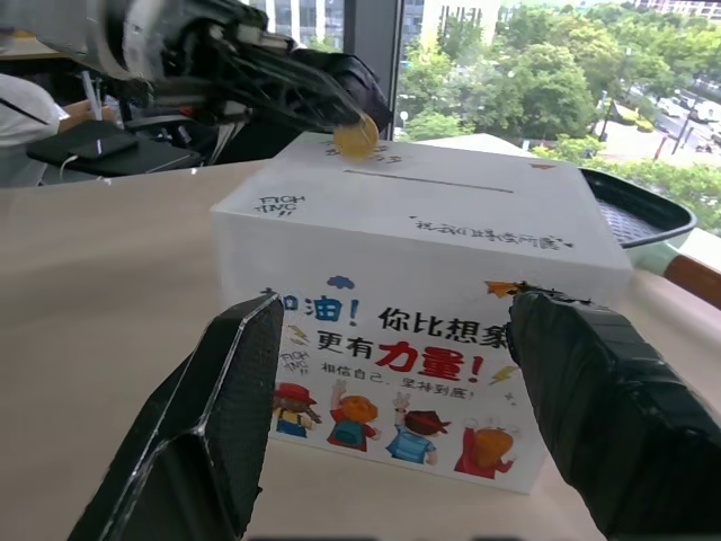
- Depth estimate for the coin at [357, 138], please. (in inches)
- It's about 9.3 in away.
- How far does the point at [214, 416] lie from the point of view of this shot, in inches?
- Roughly 2.4 in.
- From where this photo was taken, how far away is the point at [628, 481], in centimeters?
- Approximately 6.4 cm.
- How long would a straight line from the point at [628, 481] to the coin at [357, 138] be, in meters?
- Estimated: 0.203 m.
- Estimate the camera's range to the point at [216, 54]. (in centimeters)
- The point at [216, 54] sits about 22.0 cm away.
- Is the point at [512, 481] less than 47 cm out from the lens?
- Yes
